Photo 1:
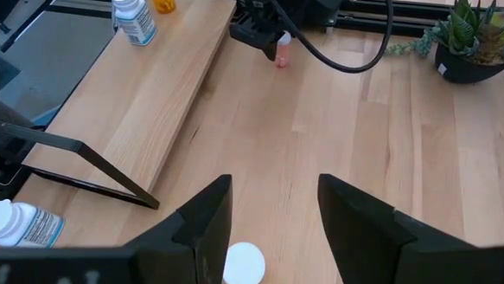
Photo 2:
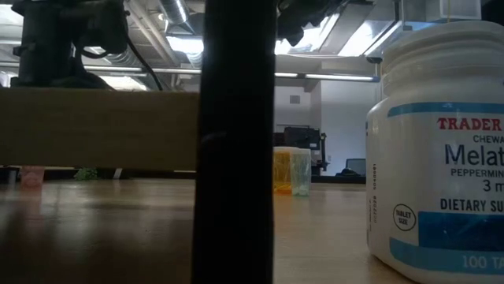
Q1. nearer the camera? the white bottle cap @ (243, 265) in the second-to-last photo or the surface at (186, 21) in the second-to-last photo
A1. The white bottle cap @ (243, 265) in the second-to-last photo.

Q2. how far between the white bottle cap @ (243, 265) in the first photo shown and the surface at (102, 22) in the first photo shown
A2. Roughly 88.4 inches.

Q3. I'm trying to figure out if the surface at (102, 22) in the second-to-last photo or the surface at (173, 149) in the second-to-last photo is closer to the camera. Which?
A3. The surface at (173, 149) in the second-to-last photo.

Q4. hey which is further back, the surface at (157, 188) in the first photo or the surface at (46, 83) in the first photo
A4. The surface at (46, 83) in the first photo.

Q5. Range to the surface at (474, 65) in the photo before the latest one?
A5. Roughly 15.9 inches.

